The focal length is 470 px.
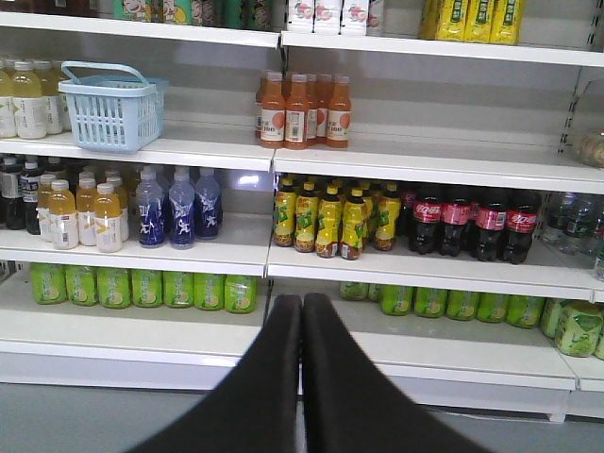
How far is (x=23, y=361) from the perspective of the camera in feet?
4.415

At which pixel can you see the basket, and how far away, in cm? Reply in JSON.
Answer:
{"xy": [107, 117], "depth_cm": 108.5}

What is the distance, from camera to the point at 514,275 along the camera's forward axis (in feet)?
4.305

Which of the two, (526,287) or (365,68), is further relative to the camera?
(365,68)

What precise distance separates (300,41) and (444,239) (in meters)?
0.609

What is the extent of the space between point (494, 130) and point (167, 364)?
117.6 centimetres

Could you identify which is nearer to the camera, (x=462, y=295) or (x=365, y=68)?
(x=462, y=295)

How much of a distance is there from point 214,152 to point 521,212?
864mm

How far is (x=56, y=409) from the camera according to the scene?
127.6 centimetres

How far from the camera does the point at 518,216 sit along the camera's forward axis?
1320 millimetres

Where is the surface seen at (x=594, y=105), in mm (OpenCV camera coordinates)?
(895, -324, 1430)

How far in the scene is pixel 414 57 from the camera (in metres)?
1.405

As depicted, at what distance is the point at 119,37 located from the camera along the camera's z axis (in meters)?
1.401

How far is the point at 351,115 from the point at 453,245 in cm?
52.5

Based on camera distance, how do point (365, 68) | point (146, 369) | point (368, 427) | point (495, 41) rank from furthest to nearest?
point (365, 68) → point (146, 369) → point (495, 41) → point (368, 427)

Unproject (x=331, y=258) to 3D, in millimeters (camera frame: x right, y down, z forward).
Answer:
(81, 118, 1186)

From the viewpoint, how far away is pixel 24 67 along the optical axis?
1.128 metres

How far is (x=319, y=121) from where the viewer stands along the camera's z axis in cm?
134.9
